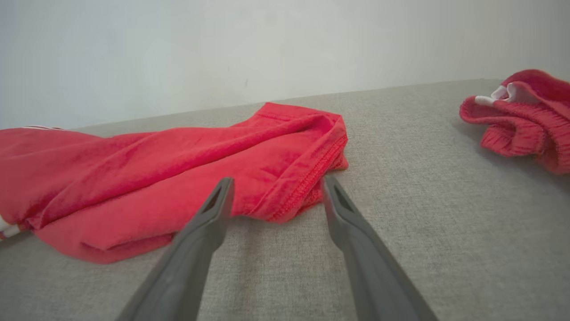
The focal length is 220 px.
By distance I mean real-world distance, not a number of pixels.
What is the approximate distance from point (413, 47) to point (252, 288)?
0.54m

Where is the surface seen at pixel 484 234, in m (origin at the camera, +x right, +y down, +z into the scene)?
(0.121, 0.035, 0.128)

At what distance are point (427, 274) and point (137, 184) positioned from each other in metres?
0.20

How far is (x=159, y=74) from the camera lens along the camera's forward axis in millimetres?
497

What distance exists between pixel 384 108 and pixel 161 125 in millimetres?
310

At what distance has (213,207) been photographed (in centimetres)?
9.2

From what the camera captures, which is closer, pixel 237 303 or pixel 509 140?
pixel 237 303

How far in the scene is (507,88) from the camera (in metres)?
0.18

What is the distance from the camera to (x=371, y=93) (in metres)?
0.32

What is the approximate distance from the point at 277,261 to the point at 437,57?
0.55 metres

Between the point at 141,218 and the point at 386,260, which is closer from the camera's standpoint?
the point at 386,260

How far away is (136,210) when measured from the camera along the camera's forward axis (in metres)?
0.14

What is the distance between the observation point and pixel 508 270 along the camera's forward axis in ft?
0.36

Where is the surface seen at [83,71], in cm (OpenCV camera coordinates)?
(-47.7, -24.9, 49.5)

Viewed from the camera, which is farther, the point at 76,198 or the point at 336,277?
the point at 76,198

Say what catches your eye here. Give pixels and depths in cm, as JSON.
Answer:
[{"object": "stitched red hem", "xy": [307, 187], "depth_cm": 14.1}]

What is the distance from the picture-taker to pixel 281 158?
6.33 inches

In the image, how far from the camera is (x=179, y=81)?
50.6 cm
